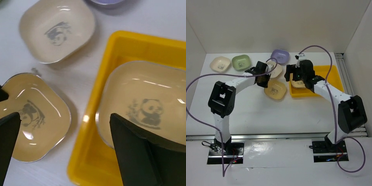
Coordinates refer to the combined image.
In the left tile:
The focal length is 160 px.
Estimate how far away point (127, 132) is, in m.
0.10
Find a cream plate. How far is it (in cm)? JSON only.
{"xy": [148, 109], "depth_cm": 25.1}
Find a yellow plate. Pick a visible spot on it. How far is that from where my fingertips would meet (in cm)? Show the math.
Where the fingertips would meet: pixel (64, 116), depth ≈ 14.9 cm
Yellow plate: pixel (28, 117), depth ≈ 31.9 cm
Ahead = object depth - fingertip depth = 31.9 - 14.9 = 17.0 cm
Right of the fingertips ≈ -7.9 cm
Down from the fingertips ≈ 2.4 cm
Straight-line distance = √(ahead² + right² + down²) = √(17.0² + (-7.9)² + 2.4²) = 18.9 cm
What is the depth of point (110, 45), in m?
0.25
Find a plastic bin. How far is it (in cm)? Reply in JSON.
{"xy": [131, 44], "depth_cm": 25.8}
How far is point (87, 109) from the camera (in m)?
0.24
